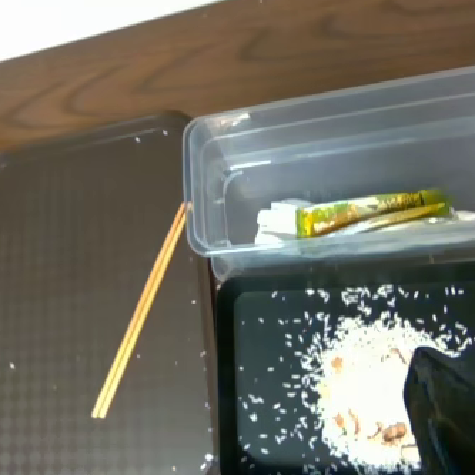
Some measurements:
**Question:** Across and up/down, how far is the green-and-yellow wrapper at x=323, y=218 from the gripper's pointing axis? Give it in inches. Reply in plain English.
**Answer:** To center the green-and-yellow wrapper at x=323, y=218 on the tool axis, the gripper moves 5.4 in right and 4.3 in down.

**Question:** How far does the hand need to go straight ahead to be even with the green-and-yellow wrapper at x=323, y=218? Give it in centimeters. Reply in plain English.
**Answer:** The forward offset of the green-and-yellow wrapper at x=323, y=218 from the gripper's fingertips along the tool axis is 31.7 cm.

